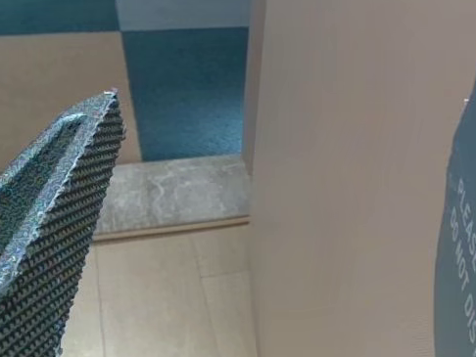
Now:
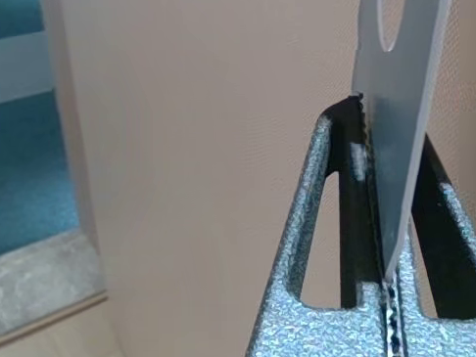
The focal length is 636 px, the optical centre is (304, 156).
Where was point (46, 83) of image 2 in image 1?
[243, 18]
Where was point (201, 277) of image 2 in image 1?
[324, 207]
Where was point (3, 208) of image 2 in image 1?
[182, 120]
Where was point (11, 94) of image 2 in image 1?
[213, 22]
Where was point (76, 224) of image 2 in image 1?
[239, 149]
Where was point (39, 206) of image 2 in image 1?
[212, 127]
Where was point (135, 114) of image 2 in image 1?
[305, 48]
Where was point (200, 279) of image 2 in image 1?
[323, 208]
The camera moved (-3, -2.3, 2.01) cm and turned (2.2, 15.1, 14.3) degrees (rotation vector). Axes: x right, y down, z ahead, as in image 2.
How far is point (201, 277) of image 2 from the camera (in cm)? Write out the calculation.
Match in image 1: (324, 207)
Lens distortion: small
Corrected for the turn = (324, 207) rotated by (-2.2, -15.1, -14.3) degrees = (171, 248)
Disparity in x = 171 − 201 = -30 px
Pixels from centre = 171 − 304 = -133 px
Depth = (focal length × move right − pixels from centre × move ahead) / disparity = (636 × (-3) − (-133) × 2.01) / (-30) = (-1908 − (-267.33)) / (-30) = -1640.67 / (-30) = 54.7 cm
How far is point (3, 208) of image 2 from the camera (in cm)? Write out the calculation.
Match in image 1: (182, 120)
Lens distortion: small
Corrected for the turn = (182, 120) rotated by (-2.2, -15.1, -14.3) degrees = (-6, 198)
Disparity in y = 198 − 208 = -10 px
Pixels from centre = 198 − 156 = 42 px
Depth = (focal length × move down − pixels from centre × move ahead) / disparity = (636 × (-2.3) − 42 × 2.01) / (-10) = (-1462.8 − 84.42) / (-10) = -1547.22 / (-10) = 154.7 cm
